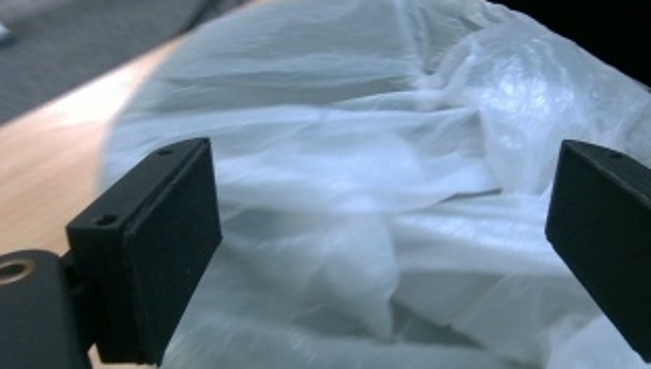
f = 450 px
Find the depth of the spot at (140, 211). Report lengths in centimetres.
7.5cm.

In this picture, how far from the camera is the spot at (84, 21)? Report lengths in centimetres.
147.9cm.

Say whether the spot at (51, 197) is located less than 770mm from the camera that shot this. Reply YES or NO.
YES.

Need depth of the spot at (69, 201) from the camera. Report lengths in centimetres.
37.3cm.

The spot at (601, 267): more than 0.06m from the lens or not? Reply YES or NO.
YES.

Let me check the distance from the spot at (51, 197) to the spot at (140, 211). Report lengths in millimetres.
352mm.

